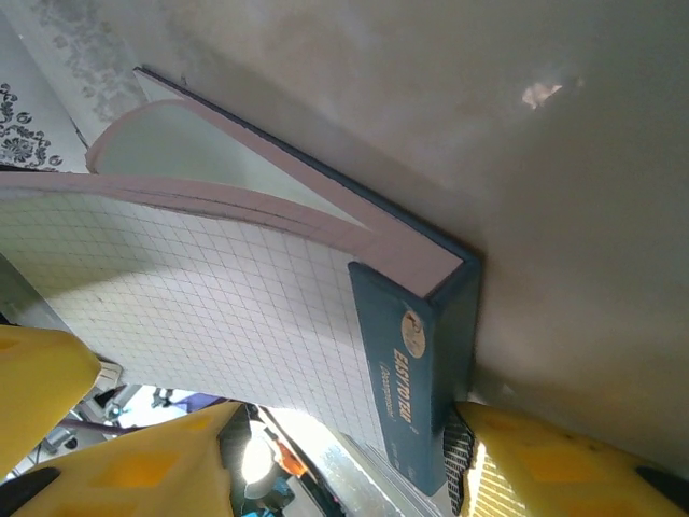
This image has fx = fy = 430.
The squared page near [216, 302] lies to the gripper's left.
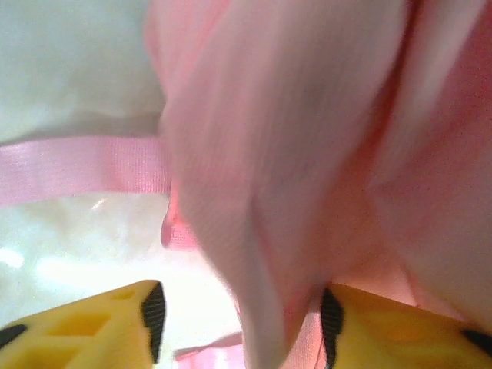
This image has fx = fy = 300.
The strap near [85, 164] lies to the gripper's left.
